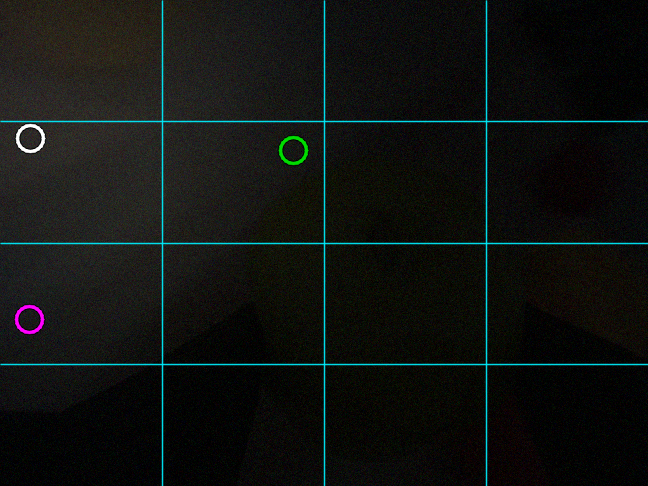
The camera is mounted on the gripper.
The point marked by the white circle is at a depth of 13.9 centimetres.
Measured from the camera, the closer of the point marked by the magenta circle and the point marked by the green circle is the point marked by the magenta circle.
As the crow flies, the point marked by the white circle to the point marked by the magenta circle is 5.7 centimetres.
